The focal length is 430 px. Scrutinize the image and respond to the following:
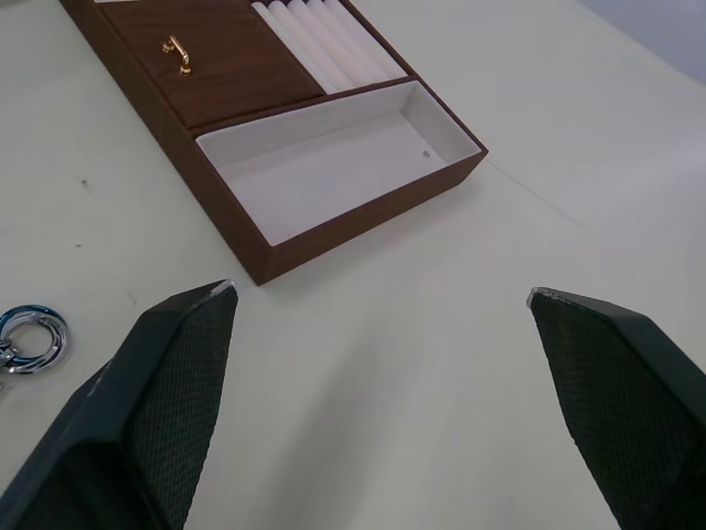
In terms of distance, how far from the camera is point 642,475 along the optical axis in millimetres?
65

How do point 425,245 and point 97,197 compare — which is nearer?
point 97,197

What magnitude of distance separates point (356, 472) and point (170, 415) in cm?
10.2

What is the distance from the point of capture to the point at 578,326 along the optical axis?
0.082 m

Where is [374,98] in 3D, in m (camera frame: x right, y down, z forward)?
(0.012, -0.091, 0.241)

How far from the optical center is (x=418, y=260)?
206mm

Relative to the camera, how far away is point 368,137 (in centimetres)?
24.2

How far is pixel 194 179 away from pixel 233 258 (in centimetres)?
3.7

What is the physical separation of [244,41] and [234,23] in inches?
0.52

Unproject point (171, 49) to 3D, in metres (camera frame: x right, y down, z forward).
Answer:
(-0.081, -0.095, 0.191)

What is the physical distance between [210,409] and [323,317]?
0.306 ft

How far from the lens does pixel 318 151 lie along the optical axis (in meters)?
0.223

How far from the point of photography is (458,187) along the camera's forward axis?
241mm

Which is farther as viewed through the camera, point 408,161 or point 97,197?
point 408,161

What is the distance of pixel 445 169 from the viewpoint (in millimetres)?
218

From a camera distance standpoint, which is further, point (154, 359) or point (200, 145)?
point (200, 145)

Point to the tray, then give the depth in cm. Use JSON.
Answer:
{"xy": [331, 167], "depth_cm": 22.1}

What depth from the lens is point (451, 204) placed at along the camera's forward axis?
23.3 cm
